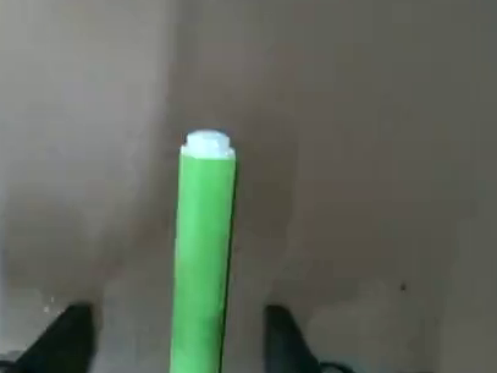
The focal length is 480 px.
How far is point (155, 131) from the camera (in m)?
0.136
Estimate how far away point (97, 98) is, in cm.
13.6
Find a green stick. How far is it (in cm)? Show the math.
Pixel: (206, 173)
Opposite edges: (175, 291), (225, 294)
Size in the image = sqrt((225 - 175)**2 + (294 - 291)**2) = 50 px
True size ~ 1.5 cm
Distance from the camera = focal length * true size / size in the image = 480 * 1.5 / 50 = 14.4 cm
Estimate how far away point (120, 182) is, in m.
0.139
